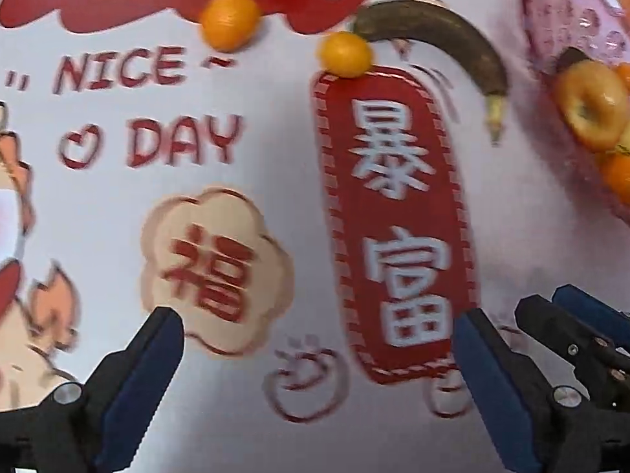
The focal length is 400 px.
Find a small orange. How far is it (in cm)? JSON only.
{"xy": [345, 53], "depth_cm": 24.0}
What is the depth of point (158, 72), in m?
0.236
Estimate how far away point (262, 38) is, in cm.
25.9
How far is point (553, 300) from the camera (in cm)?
20.2
